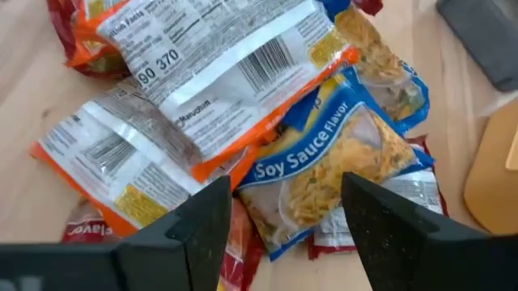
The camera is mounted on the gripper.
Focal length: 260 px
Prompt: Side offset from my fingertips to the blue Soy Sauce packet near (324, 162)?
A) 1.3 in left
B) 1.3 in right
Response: B) 1.3 in right

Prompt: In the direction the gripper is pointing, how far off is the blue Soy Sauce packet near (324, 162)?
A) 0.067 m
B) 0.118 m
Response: A) 0.067 m

